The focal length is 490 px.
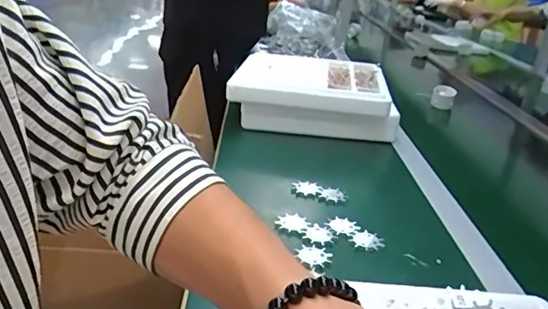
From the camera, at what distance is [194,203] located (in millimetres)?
320

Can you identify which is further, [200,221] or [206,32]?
[206,32]

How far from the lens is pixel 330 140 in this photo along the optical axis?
88.3 centimetres

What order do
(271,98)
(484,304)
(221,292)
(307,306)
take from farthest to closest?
(271,98) → (484,304) → (221,292) → (307,306)

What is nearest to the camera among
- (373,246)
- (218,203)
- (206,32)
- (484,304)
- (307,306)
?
(307,306)

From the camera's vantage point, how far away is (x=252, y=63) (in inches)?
40.91

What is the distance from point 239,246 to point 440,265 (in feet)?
1.064

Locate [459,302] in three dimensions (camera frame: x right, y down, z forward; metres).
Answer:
(0.166, 0.132, 0.440)

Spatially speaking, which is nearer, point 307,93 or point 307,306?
point 307,306

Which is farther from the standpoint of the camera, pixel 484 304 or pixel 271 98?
pixel 271 98

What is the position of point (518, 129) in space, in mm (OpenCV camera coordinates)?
(622, -64, 1251)

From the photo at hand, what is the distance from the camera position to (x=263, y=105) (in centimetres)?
84.5

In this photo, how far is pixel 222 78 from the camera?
1.258 meters

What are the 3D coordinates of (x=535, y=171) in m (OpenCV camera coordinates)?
(0.716, 0.046, 1.347)

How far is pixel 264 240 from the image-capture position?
0.294m

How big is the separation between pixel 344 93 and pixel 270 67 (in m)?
0.235

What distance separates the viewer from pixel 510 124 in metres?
1.267

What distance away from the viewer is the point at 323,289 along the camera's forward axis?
0.828 feet

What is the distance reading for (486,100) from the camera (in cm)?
132.1

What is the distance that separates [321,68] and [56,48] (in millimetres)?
715

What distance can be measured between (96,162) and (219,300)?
4.51 inches

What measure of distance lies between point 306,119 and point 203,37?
1.606 ft

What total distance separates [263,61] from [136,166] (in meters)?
0.720
